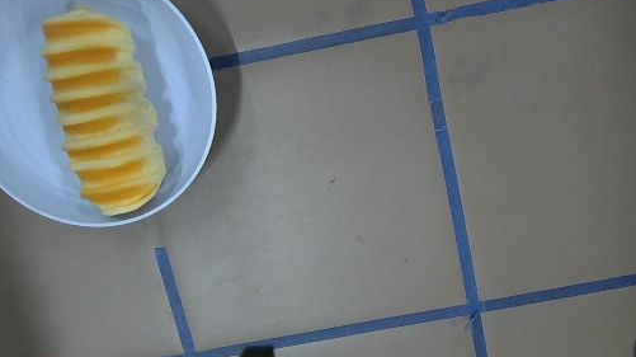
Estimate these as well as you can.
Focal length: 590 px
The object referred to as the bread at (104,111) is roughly 15.1 cm long.
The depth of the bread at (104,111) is 42.6 cm.
